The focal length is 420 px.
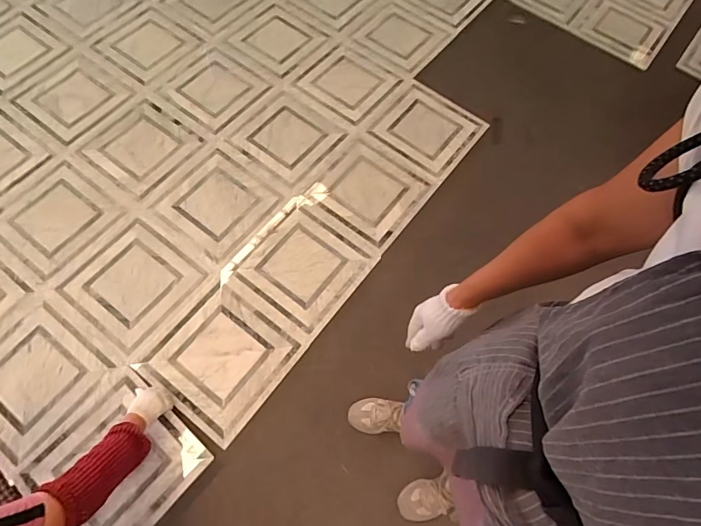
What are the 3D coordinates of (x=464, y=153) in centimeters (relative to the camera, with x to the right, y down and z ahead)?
(44.1, -42.5, 163.4)

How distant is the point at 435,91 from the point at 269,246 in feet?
3.133

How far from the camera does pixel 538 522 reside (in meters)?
0.366

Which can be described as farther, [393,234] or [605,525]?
[393,234]

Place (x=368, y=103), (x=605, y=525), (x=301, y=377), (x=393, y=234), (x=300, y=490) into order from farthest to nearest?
(x=368, y=103) → (x=393, y=234) → (x=301, y=377) → (x=300, y=490) → (x=605, y=525)

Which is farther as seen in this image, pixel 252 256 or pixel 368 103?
pixel 368 103

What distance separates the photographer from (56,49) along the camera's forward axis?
1771 mm

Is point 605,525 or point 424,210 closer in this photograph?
point 605,525

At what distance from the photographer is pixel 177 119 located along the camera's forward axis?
1.618 m

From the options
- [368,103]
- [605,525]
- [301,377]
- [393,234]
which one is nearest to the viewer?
[605,525]

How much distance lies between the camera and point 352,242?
144.5cm

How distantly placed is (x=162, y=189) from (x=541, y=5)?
5.973 feet

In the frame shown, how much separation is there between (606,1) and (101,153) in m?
2.272

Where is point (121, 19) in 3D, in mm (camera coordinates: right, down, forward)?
(-1017, -1078, 1834)

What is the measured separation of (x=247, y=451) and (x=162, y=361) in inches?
15.05

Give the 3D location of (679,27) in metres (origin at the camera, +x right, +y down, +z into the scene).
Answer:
(1.489, -1.064, 1.957)

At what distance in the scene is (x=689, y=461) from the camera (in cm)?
18.9

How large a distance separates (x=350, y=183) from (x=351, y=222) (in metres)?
0.158

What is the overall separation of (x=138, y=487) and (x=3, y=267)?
878 millimetres

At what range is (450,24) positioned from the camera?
1820 millimetres

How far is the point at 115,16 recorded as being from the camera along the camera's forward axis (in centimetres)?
184.2

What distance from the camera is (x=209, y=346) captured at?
1.288m

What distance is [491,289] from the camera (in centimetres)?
53.8
